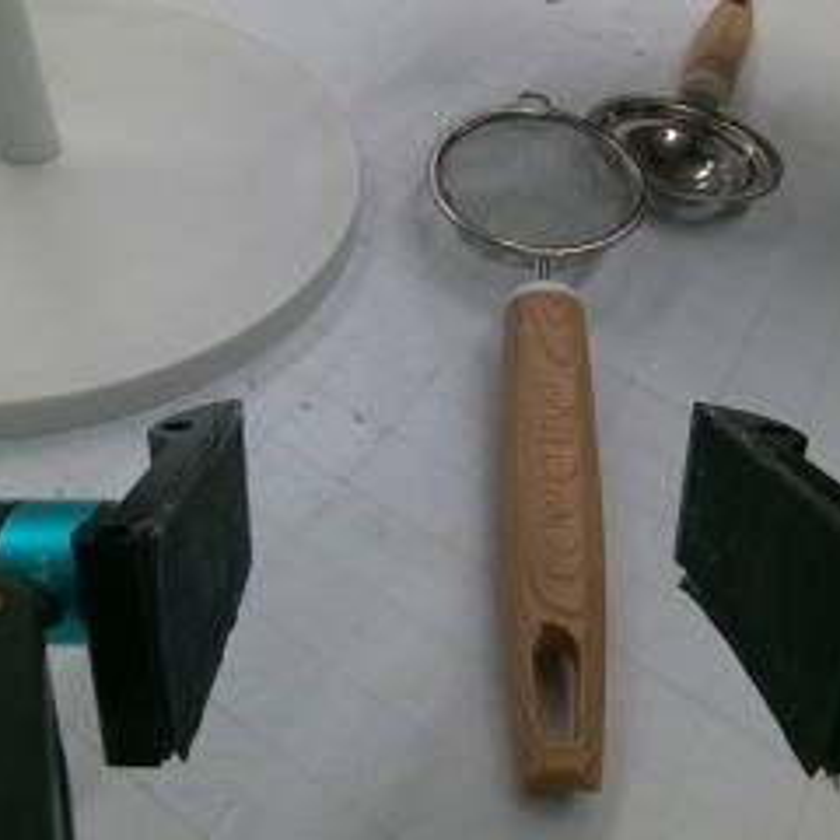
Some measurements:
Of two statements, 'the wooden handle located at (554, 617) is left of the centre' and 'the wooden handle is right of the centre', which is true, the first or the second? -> The second.
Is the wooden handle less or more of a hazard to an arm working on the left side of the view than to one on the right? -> Less.
